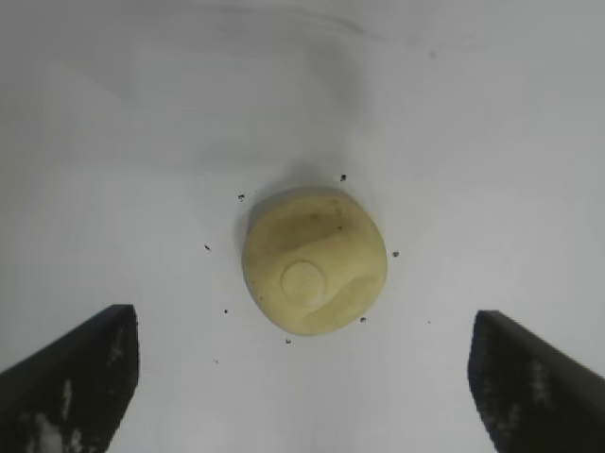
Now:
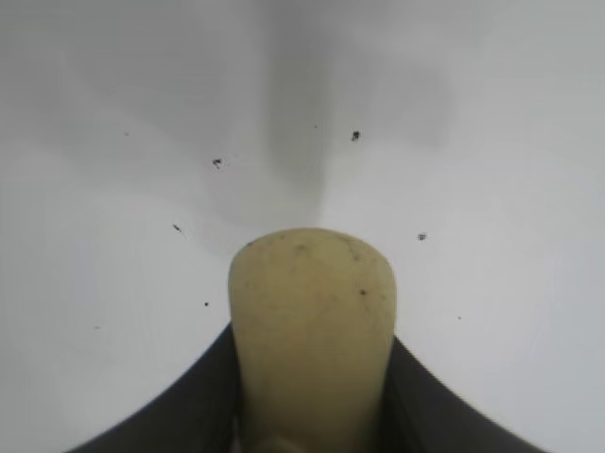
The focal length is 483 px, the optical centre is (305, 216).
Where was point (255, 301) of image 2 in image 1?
moved
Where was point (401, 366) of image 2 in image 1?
on the gripper
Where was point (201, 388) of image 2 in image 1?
on the gripper
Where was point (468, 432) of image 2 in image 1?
on the gripper
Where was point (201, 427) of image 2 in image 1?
on the gripper
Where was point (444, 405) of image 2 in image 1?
on the gripper
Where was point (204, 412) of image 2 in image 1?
on the gripper
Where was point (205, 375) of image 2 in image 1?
on the gripper
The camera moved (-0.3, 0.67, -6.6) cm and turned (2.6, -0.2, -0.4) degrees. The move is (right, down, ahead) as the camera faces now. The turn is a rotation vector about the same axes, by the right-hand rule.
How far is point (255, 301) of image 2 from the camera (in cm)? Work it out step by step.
In image 1: it moved, so can't triangulate
Depth ≈ 10.7 cm
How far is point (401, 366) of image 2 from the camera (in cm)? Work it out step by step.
In image 1: it moves with the camera, so can't triangulate
Depth ≈ 9.0 cm
